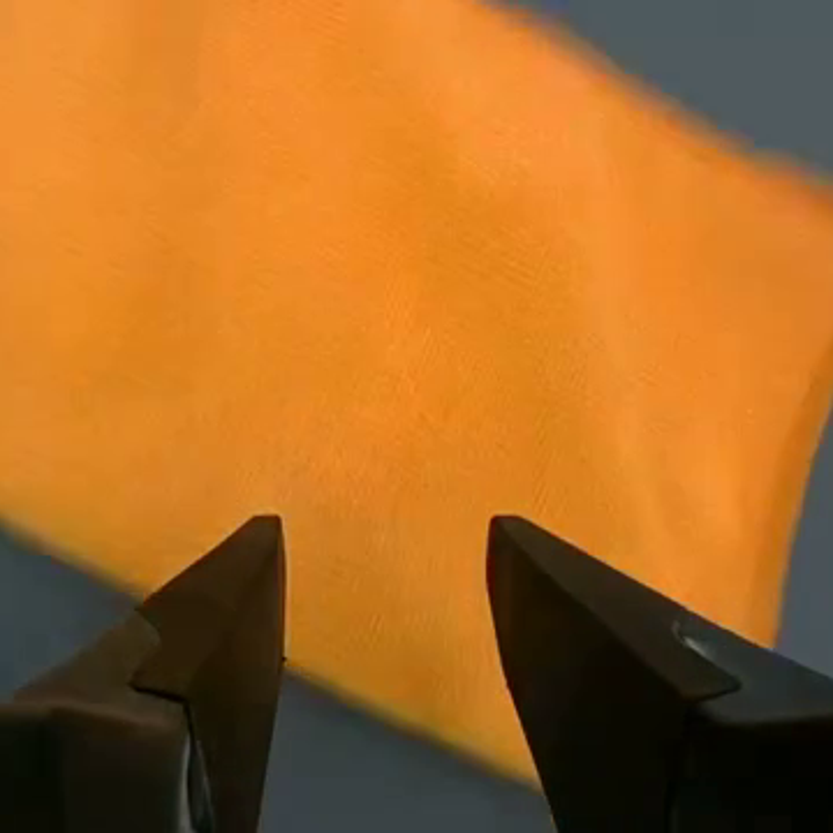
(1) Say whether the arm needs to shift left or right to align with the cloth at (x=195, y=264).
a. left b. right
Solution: a
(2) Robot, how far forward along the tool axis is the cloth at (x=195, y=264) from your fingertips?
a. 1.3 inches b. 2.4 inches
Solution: b
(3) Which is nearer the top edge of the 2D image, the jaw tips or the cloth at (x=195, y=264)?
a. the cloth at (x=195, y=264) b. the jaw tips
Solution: a
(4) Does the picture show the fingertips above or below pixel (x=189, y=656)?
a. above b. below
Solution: a
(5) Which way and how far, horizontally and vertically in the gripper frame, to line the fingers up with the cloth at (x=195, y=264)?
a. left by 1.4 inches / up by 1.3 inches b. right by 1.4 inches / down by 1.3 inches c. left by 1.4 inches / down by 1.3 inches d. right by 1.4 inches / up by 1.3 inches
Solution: a
